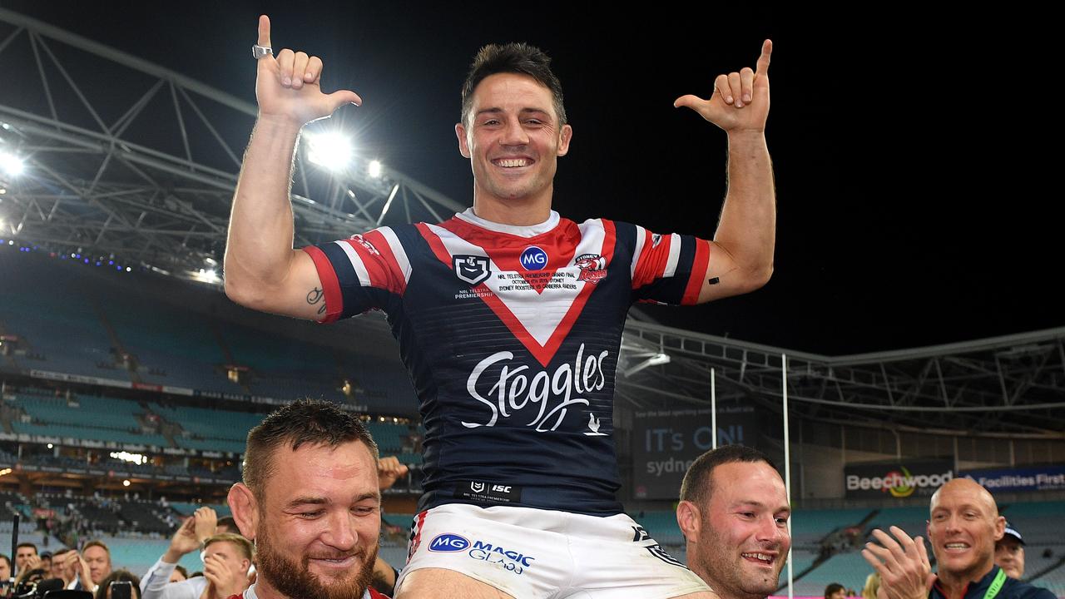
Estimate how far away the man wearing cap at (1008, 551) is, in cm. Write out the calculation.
Endpoints: (1009, 523), (1007, 575)
Physical size: about 33.1 cm
Apparent size = sqrt((1009 - 1007)^2 + (575 - 523)^2) = 52 px
Focal length: about 950 px
Distance = focal length * physical size / apparent size = 950 * 33.1 / 52 = 604.7 cm
